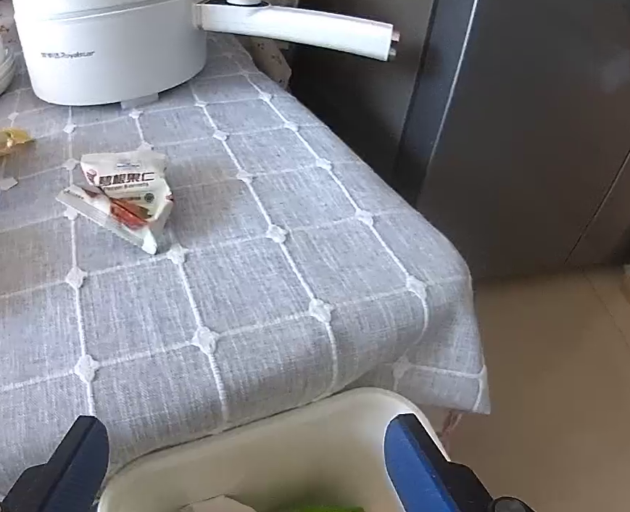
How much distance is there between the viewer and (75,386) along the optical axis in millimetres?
209

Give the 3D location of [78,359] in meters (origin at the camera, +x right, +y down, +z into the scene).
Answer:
(-0.132, 0.057, 0.221)

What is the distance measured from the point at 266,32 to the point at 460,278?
0.301 m

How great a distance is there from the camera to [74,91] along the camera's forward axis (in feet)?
1.292

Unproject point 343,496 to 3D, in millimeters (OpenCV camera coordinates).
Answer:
(33, 223, 376)

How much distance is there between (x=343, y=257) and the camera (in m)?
0.305

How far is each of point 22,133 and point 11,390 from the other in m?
0.227

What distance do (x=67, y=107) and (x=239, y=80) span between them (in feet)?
0.661

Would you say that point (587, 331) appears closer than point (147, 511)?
No

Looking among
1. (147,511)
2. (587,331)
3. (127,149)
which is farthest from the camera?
(587,331)

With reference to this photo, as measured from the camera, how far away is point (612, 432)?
0.592m

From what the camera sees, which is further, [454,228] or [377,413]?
[454,228]

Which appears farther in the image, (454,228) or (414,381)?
(454,228)

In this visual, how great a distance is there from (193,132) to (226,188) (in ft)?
0.318

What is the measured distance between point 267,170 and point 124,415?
23.2 cm

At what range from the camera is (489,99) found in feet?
1.489

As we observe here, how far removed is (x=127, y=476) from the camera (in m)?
0.221

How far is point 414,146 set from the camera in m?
0.525

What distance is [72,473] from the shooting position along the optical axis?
8.0 cm

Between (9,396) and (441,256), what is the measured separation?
29.8 centimetres

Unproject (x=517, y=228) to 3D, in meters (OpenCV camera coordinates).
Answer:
(0.314, -0.049, 0.639)

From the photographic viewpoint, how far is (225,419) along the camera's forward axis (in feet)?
0.758

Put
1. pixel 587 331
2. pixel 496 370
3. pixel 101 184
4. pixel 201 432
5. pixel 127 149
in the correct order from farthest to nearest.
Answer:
pixel 587 331 → pixel 496 370 → pixel 127 149 → pixel 101 184 → pixel 201 432
